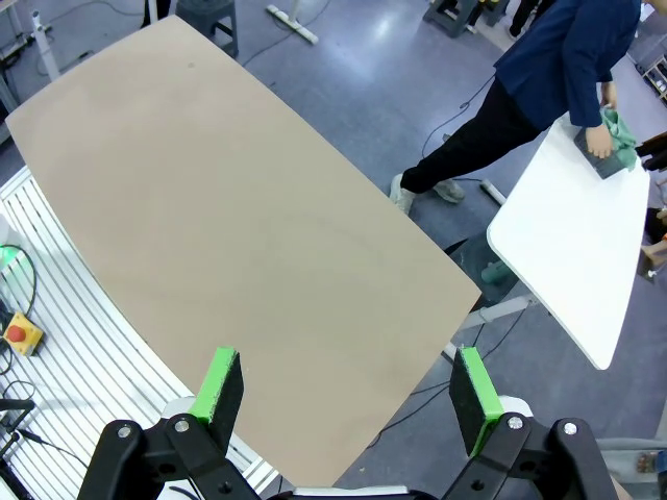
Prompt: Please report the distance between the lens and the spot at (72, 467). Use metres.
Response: 0.613 metres

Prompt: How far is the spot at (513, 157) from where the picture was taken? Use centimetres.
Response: 236.6 centimetres

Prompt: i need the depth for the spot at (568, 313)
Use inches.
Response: 36.5 inches

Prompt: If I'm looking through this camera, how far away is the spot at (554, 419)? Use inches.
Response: 70.6 inches

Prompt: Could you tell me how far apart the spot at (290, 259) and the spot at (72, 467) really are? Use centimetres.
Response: 71.0 centimetres

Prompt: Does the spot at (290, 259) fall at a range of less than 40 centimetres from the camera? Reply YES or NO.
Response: NO

